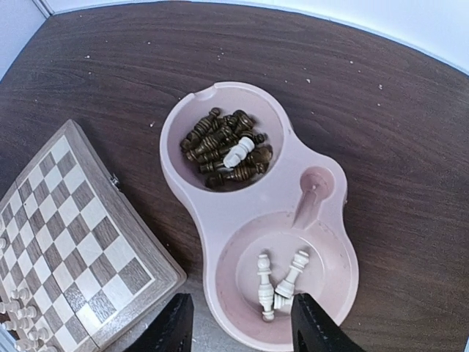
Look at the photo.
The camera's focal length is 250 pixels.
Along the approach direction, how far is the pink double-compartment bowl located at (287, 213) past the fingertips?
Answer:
Roughly 125 mm.
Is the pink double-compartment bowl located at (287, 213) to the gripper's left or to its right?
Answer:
Right.
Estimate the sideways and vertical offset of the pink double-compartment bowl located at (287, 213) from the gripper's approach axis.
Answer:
43 mm to the right / 33 mm down.
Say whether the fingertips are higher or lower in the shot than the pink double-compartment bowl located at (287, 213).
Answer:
Lower.
